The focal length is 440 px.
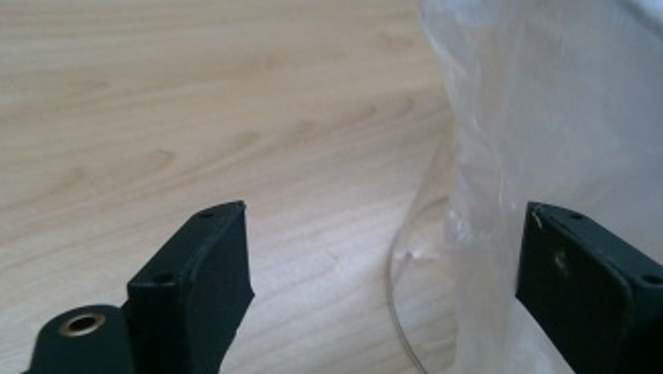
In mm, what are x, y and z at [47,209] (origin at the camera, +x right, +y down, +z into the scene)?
(-129, 10, 200)

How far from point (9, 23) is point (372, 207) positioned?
9.59 inches

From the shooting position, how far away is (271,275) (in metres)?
0.204

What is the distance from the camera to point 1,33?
26.3cm

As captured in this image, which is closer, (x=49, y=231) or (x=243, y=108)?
(x=49, y=231)

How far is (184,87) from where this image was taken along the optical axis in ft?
0.882

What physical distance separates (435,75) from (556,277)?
280 mm

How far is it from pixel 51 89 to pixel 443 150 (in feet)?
0.765

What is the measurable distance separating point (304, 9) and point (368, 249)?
0.222 meters

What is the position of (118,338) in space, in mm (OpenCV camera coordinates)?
(-30, 22, 62)

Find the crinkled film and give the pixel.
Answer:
[560,168]

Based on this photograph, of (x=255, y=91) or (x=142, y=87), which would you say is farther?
(x=255, y=91)

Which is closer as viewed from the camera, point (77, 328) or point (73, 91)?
point (77, 328)

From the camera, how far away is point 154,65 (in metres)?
0.275

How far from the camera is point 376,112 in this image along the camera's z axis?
0.971ft

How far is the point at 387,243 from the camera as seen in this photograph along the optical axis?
231 millimetres

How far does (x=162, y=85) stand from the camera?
0.872 feet

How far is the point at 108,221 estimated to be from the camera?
20.3 centimetres
